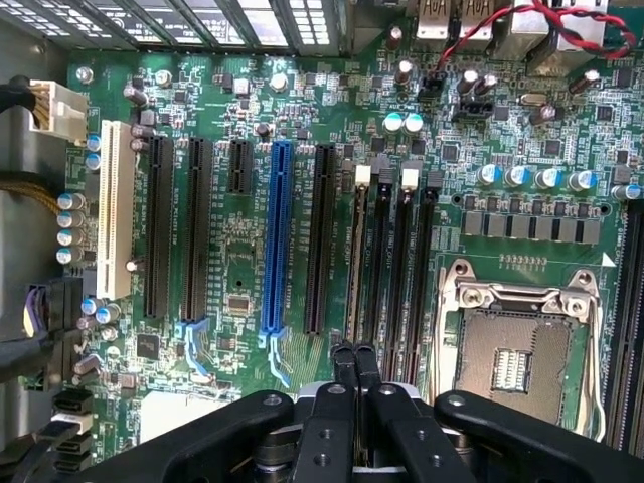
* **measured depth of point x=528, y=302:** 0.18 m
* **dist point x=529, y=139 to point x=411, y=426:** 0.15 m
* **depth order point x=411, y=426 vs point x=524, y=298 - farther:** Point x=524, y=298
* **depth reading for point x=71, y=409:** 0.21 m
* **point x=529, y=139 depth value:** 0.18 m
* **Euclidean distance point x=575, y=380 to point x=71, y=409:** 0.25 m
